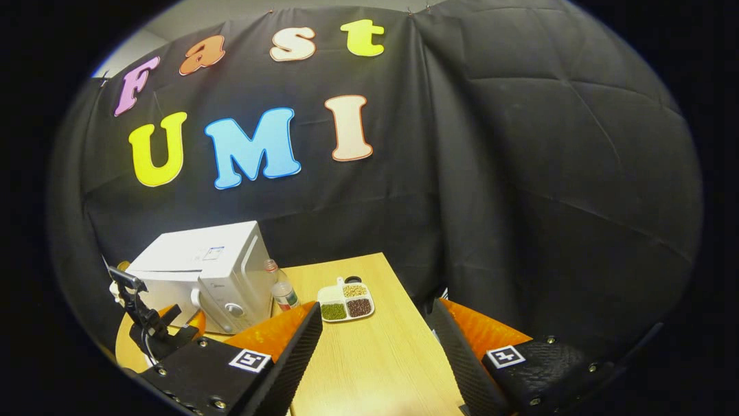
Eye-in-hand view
### From the camera, how far is the spot at pixel [480, 134] (centimeters)? Just the number.
57.9

### Between the spot at pixel [213, 292] and the spot at pixel [543, 228], which is at greater depth?
spot at pixel [543, 228]

### i need the depth for the spot at pixel [387, 176]
[centimeters] Just the number.
88.4

### Tell me how far into the scene the spot at pixel [466, 66] sits, measured from the camera. [centimeters] Just the number.
52.4

### The spot at pixel [503, 149]: less than 26 cm from camera?
nope

